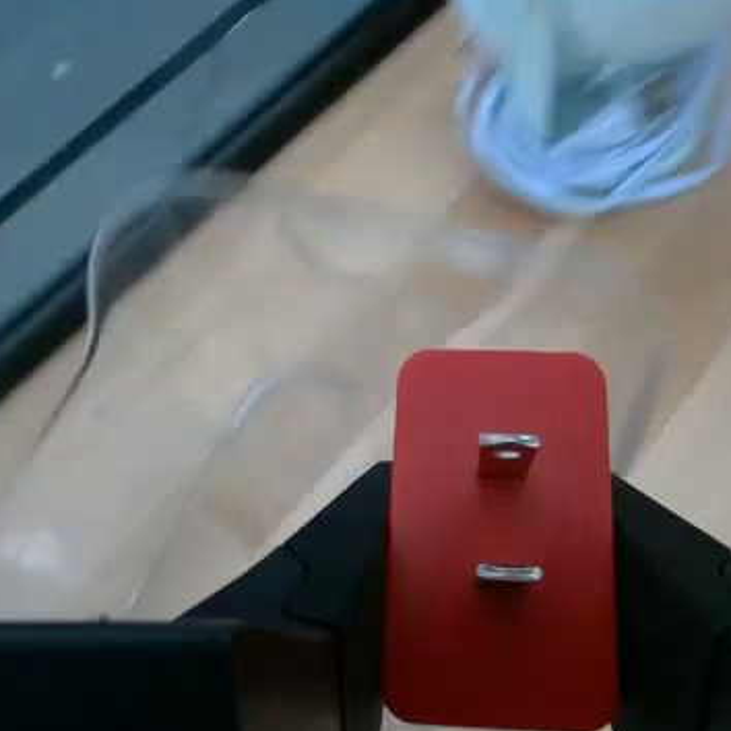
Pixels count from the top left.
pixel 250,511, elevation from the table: 0.0 centimetres.
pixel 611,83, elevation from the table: 5.3 centimetres.
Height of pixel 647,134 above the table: 2.6 centimetres.
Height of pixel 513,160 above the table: 2.5 centimetres.
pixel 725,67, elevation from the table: 2.1 centimetres.
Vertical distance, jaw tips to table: 14.9 centimetres.
